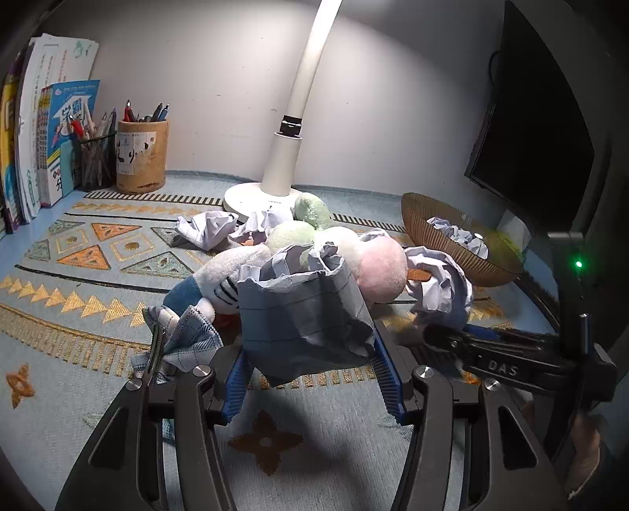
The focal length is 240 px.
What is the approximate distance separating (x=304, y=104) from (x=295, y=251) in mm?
324

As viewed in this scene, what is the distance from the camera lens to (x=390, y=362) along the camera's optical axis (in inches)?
3.24

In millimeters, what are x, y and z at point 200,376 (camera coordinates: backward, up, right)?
(-71, -39, -39)

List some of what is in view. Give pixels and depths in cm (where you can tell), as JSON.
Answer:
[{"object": "wooden pen holder", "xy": [144, 157], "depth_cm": 28.8}, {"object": "checked cloth", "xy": [193, 338], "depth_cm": 11.0}, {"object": "white desk lamp", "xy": [275, 169], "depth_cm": 36.5}, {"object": "pastel plush toy", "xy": [346, 252]}, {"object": "mesh pen cup", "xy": [94, 161]}, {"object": "dark monitor", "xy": [539, 118]}]

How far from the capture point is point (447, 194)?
1.818 feet

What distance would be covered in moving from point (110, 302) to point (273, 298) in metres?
0.178

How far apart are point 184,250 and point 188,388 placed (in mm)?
212

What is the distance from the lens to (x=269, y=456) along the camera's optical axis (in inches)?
4.28

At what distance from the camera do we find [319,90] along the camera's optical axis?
36.4 centimetres

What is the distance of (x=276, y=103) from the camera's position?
0.366m

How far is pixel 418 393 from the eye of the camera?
0.067 metres

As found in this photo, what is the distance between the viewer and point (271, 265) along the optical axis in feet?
0.311

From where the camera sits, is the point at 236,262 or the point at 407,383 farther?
the point at 236,262

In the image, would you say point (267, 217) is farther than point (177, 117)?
No

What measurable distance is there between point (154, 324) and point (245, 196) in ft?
0.915

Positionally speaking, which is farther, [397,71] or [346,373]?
[397,71]

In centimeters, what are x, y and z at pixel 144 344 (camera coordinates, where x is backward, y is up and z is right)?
(-14.1, -6.1, -12.5)

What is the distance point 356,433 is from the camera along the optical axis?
0.438ft
